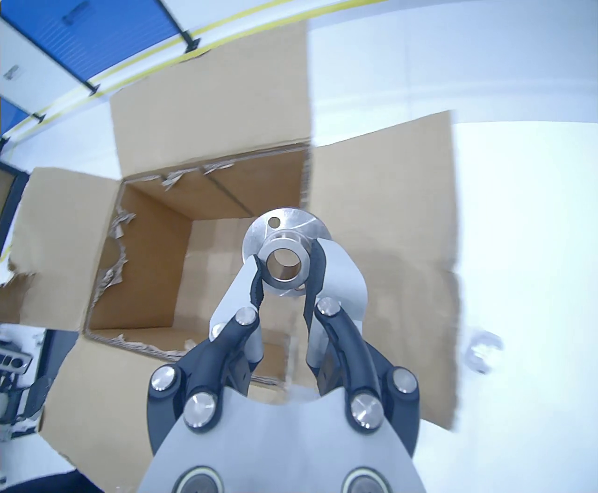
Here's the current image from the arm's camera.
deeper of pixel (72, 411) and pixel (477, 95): pixel (477, 95)
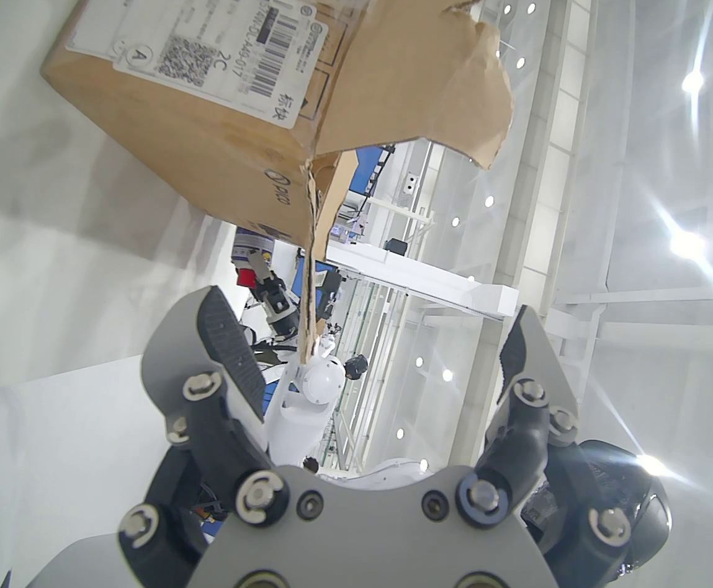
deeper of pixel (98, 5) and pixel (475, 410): pixel (475, 410)
